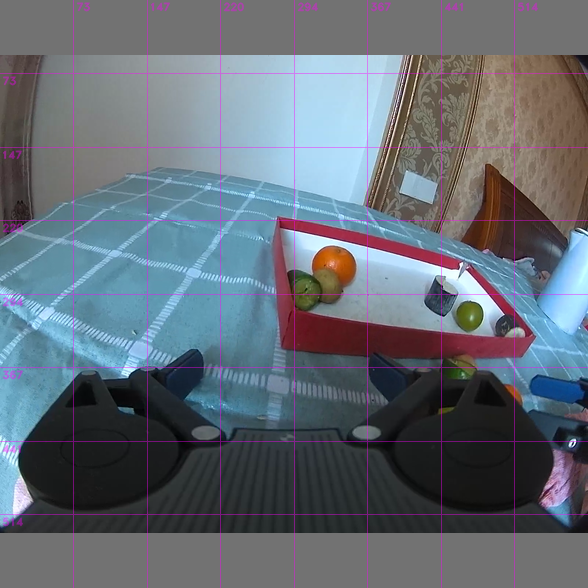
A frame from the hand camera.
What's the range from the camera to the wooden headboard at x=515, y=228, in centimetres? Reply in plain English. In camera coordinates, the wooden headboard at x=515, y=228 has a depth of 106.0 cm.
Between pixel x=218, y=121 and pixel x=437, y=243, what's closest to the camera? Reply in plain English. Checking pixel x=218, y=121 against pixel x=437, y=243, the one with less depth is pixel x=437, y=243.
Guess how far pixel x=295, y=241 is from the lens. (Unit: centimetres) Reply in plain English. The depth of pixel x=295, y=241 is 33.4 cm.
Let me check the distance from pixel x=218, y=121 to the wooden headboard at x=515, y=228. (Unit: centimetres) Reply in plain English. Measured in 3D, the distance from pixel x=218, y=121 to the wooden headboard at x=515, y=228 is 149.4 cm.
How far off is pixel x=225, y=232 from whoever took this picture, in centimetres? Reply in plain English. The camera is separated from pixel x=225, y=232 by 33.4 cm.
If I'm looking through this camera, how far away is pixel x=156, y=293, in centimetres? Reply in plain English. The estimated depth of pixel x=156, y=293 from the camera is 20.4 cm.
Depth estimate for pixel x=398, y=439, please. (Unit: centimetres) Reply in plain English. Measured from the camera, pixel x=398, y=439 is 5.5 cm away.
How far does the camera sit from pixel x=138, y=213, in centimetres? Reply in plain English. In camera coordinates, pixel x=138, y=213 has a depth of 32.8 cm.
